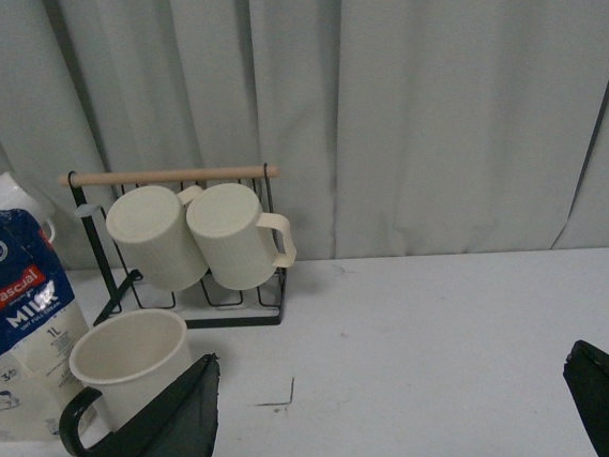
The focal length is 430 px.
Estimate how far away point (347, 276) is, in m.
0.606
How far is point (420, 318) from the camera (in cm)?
52.4
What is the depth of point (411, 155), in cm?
53.9
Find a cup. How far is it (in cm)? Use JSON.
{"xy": [124, 366], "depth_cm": 40.2}
